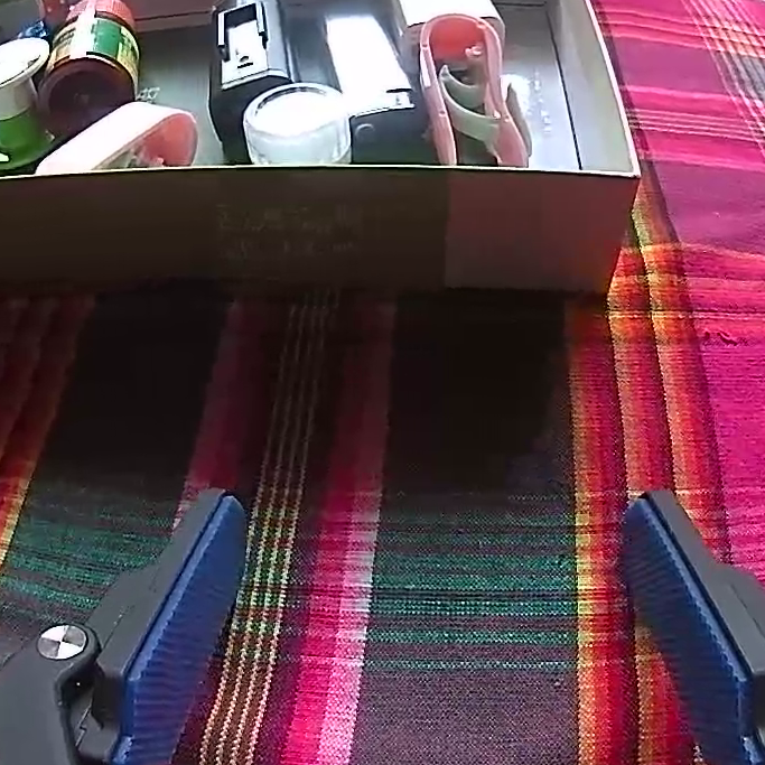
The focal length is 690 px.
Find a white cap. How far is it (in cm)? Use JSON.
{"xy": [299, 124], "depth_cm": 16.6}
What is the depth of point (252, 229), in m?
0.143
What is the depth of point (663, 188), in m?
0.179
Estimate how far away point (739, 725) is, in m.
0.062
